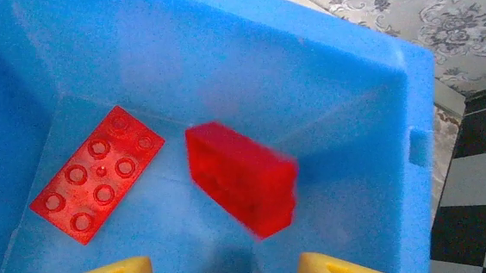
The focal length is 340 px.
Prompt: Compared with the spot now at the image centre, does the red rectangular plastic lego brick near (80, 197) slip out of the picture later or earlier when the camera turns right?
Response: earlier

Prompt: Suppose the red rectangular plastic lego brick near (80, 197) stays put and the gripper edges left from the camera's view. Does the gap between them shrink?
Response: yes

